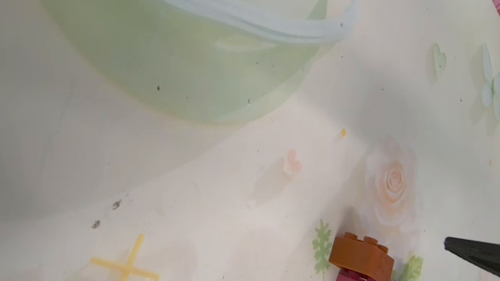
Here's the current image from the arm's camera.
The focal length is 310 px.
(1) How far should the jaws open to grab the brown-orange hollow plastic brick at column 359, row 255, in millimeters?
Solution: 25 mm
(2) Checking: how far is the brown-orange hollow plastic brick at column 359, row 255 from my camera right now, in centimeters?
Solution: 21.5 cm
